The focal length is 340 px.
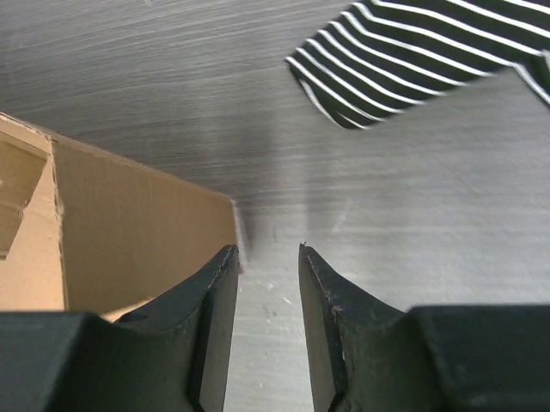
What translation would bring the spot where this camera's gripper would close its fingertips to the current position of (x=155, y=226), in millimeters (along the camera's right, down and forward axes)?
(-52, -10, 9)

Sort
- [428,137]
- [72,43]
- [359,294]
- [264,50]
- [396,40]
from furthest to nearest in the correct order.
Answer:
[72,43] > [264,50] > [428,137] > [396,40] > [359,294]

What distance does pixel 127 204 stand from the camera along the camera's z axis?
0.460 ft

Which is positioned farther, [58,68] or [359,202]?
[58,68]

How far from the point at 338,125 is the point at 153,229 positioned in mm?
160

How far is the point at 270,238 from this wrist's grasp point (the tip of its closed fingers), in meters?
0.124

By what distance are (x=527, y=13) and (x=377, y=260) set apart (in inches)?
6.73

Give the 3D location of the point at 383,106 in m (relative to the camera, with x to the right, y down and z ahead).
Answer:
(0.075, -0.069, 0.221)

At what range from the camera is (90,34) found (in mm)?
304

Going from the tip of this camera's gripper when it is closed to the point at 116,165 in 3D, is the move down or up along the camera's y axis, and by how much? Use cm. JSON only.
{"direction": "up", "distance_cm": 3.6}

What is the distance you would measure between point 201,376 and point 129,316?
2.0cm

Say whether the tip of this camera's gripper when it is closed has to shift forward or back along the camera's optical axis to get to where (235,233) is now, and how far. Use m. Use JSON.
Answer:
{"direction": "forward", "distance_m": 0.124}

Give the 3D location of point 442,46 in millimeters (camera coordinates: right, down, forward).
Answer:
(101, -96, 196)

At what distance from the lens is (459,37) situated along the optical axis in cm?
19.2

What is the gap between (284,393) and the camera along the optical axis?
0.278m

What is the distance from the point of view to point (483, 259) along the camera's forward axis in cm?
23.4

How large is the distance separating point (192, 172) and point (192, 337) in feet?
0.770

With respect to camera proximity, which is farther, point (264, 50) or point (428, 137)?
point (264, 50)

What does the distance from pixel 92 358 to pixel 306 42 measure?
25.7 centimetres

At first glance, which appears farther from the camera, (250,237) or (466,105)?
(250,237)

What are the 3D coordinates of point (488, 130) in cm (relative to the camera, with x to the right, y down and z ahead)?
(14.9, -5.5, 22.8)

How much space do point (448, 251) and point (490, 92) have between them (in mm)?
113

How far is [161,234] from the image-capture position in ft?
0.533

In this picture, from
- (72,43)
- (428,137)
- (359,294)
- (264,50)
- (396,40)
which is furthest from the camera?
(72,43)

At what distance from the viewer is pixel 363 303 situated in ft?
0.266

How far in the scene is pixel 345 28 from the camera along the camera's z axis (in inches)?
9.42

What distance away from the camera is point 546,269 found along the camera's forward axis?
22.4 cm
